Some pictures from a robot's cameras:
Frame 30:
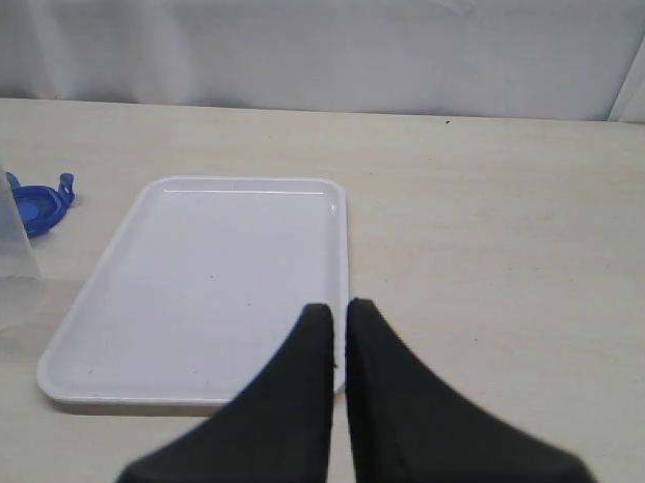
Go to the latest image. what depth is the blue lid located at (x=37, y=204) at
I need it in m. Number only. 0.500
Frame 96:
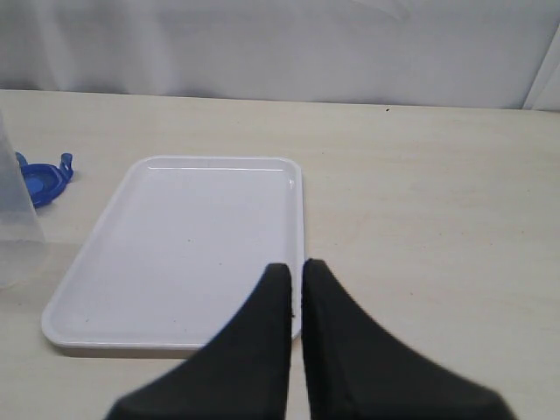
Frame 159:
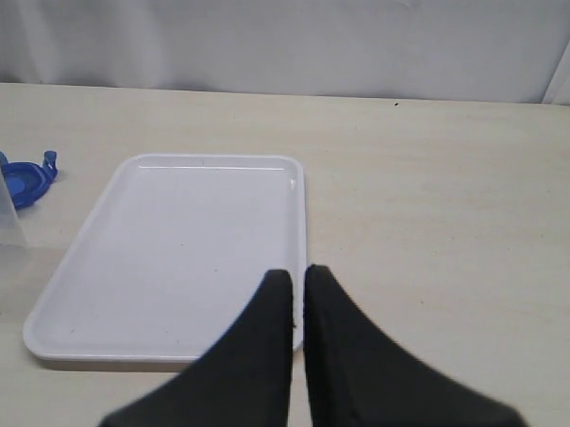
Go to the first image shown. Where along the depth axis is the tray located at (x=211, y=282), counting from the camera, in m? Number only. 0.416
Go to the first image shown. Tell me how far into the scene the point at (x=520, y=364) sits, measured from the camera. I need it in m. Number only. 0.353
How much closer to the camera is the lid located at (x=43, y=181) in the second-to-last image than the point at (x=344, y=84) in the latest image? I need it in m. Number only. 0.187
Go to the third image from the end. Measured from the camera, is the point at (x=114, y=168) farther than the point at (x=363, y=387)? yes
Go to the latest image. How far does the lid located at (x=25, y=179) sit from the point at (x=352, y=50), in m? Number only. 0.448
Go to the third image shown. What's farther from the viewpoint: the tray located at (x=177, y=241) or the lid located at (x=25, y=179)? lid
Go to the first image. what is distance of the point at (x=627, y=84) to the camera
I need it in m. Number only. 0.631
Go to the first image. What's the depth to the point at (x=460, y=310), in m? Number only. 0.393
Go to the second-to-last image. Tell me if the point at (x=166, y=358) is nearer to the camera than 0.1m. no
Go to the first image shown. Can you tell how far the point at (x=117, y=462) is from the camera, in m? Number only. 0.296
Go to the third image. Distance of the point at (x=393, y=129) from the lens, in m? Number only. 0.610
